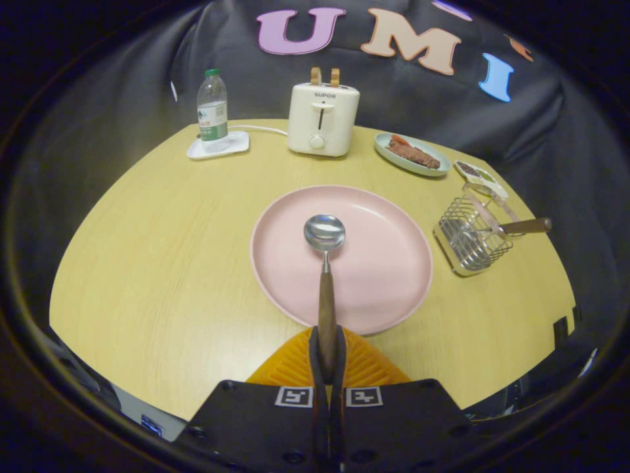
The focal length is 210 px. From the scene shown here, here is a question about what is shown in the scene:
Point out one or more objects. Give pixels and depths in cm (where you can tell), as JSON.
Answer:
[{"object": "pink plate", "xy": [365, 289], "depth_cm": 21.5}, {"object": "spoon", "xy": [325, 263]}, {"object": "holder", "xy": [472, 240], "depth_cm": 22.4}, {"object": "fork", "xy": [523, 226]}]

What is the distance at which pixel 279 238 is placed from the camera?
0.814ft

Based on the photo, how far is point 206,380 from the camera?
13.5 centimetres

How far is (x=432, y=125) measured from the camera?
0.624 meters

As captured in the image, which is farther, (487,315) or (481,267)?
(481,267)

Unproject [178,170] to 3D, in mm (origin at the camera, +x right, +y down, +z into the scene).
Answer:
(-278, -154, 351)

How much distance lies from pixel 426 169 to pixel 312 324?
409 mm

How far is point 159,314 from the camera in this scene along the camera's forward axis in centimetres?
17.3

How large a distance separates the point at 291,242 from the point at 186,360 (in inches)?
7.45

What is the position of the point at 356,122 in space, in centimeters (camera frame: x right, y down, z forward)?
(14.4, -48.5, 68.0)

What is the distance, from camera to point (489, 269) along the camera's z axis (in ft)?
0.838

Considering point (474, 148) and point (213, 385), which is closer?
point (213, 385)

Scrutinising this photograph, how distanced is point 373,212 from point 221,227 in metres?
0.206

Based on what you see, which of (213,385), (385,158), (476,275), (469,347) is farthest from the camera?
(385,158)

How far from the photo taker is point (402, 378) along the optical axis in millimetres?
72

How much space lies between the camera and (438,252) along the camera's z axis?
26.9 centimetres

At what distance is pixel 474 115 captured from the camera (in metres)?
0.529

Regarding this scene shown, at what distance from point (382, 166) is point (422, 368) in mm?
417
